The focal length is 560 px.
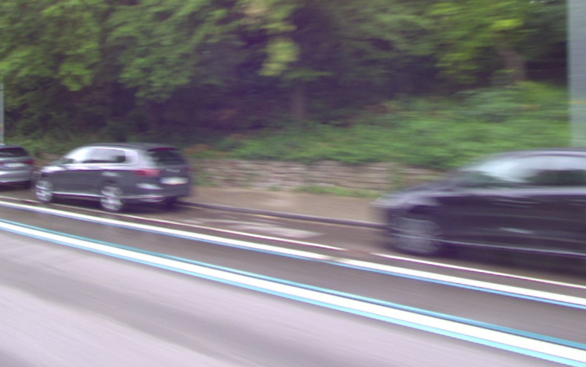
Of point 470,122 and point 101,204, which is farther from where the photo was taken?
point 470,122

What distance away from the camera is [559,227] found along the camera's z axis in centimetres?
674

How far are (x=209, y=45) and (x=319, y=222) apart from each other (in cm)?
931

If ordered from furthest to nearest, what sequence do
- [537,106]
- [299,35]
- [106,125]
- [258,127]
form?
[106,125] > [258,127] > [299,35] > [537,106]

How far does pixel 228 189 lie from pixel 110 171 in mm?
5175

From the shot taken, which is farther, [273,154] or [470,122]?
[273,154]

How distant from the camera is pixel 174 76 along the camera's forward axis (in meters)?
15.9

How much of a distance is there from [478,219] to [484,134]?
646 centimetres

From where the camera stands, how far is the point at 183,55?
15.5 m

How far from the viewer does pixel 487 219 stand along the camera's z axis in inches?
281

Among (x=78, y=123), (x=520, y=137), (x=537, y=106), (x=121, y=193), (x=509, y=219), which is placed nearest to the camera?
(x=509, y=219)

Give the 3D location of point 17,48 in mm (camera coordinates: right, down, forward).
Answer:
(-7944, -3744, 15424)

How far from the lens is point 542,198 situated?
22.5 feet

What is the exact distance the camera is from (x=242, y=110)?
71.7 ft

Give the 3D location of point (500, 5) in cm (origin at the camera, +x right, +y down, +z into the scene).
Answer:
(567, -473, 1542)

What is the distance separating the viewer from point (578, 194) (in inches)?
261

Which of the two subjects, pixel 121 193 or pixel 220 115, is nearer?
pixel 121 193

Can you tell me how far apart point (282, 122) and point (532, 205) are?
12.3 m

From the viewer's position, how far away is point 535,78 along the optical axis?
650 inches

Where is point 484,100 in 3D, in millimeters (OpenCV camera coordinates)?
(5192, -2207, 15521)

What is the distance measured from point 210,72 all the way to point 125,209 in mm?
7596

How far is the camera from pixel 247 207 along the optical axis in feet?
42.6

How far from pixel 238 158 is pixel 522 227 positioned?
10.8 meters
